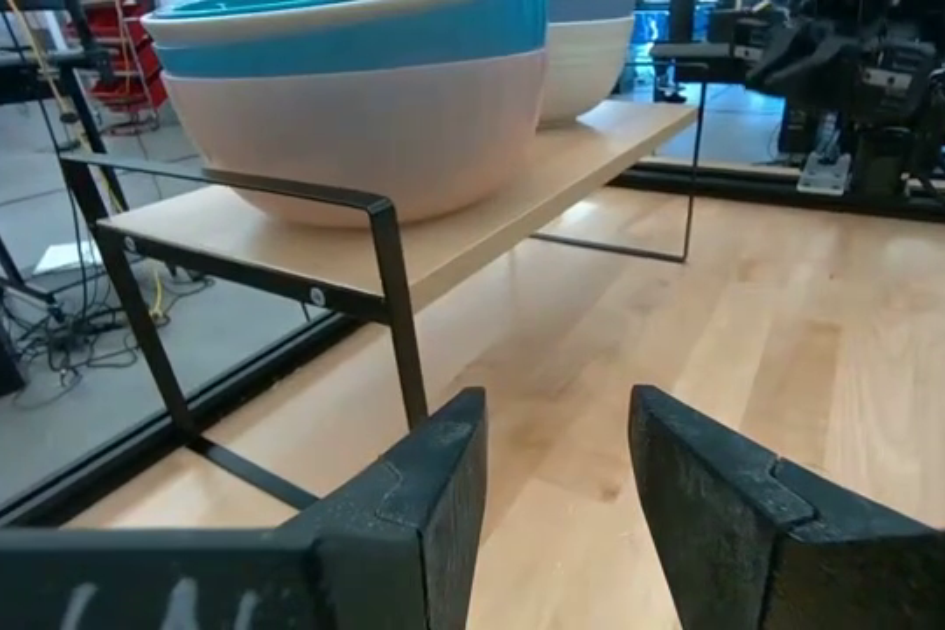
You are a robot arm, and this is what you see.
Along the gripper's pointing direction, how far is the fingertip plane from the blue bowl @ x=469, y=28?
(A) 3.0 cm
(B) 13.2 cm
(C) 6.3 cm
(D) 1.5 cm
(B) 13.2 cm
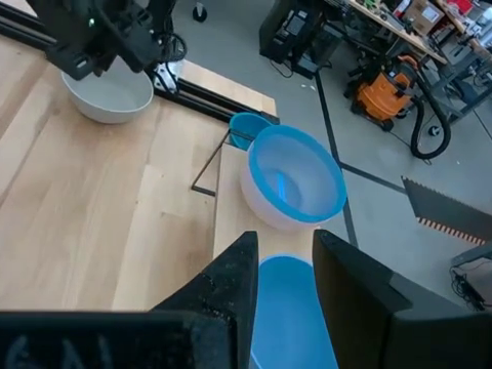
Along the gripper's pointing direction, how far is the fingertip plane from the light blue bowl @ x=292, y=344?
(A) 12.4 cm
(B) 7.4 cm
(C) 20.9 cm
(C) 20.9 cm
